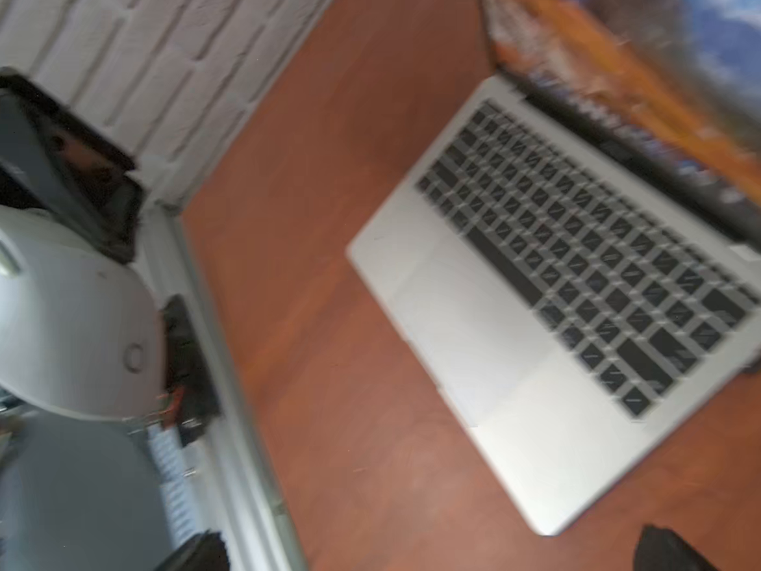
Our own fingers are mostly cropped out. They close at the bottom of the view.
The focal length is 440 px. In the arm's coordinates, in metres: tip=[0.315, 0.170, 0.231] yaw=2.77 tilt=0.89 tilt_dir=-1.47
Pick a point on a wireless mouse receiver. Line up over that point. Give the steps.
Wireless mouse receiver: at (758, 361)
Going straight down, the gripper lands at: (603, 492)
Offset right in the picture ≈ 0.095 m
Offset up in the picture ≈ 0.071 m
Picture right, in the arm's axes = (cos(yaw), sin(yaw)) = (cos(2.77), sin(2.77)) = (-0.932, 0.363)
Picture up, in the arm's axes = (-sin(yaw), cos(yaw)) = (-0.363, -0.932)
Move = offset right × picture right + offset up × picture up = 0.095 × (-0.932, 0.363) + 0.071 × (-0.363, -0.932) = (-0.114, -0.032) m
New position = tip + move = (0.315, 0.170) + (-0.114, -0.032) = (0.201, 0.138) m
Length of the move = √((-0.114)² + (-0.032)²) = 0.118 m
Lined up to begin with (within 0.02 m)? 0.118 ≥ 0.02, so no
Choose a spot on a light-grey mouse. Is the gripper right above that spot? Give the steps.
Light-grey mouse: at (48, 317)
Going straight down, the gripper lands at: (603, 492)
Offset right in the picture ≈ -0.160 m
Offset up in the picture ≈ 0.065 m
Picture right, in the arm's axes = (cos(yaw), sin(yaw)) = (cos(2.77), sin(2.77)) = (-0.932, 0.363)
Picture up, in the arm's axes = (-sin(yaw), cos(yaw)) = (-0.363, -0.932)
Move = offset right × picture right + offset up × picture up = -0.160 × (-0.932, 0.363) + 0.065 × (-0.363, -0.932) = (0.126, -0.119) m
New position = tip + move = (0.315, 0.170) + (0.126, -0.119) = (0.441, 0.051) m
Length of the move = √(0.126² + (-0.119)²) = 0.173 m
Lined up (within 0.02 m)? 0.173 ≥ 0.02, so no
